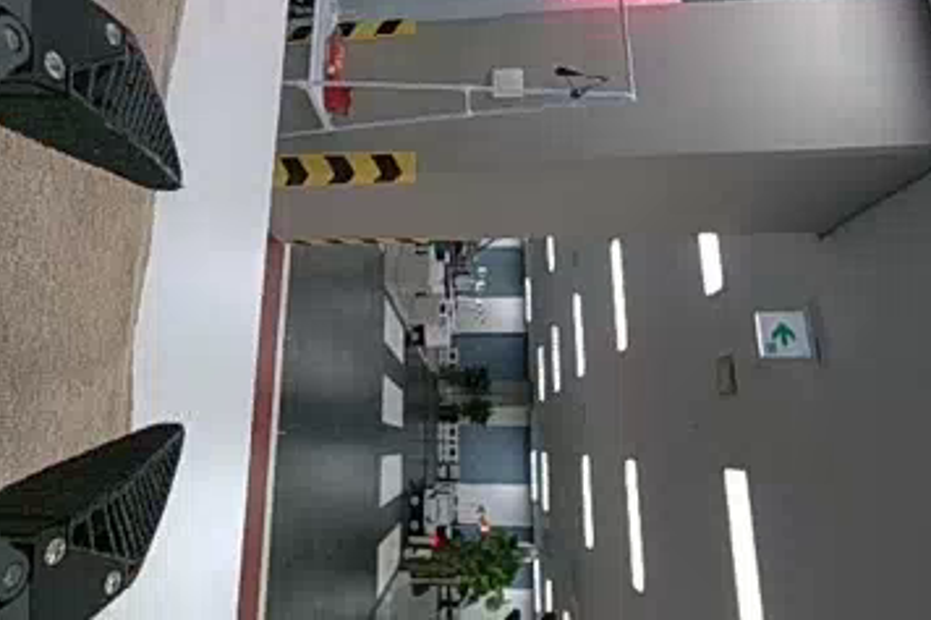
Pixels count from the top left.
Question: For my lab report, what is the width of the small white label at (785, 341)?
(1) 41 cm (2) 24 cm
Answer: 2

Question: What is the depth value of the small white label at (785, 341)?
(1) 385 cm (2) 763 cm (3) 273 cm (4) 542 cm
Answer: 3

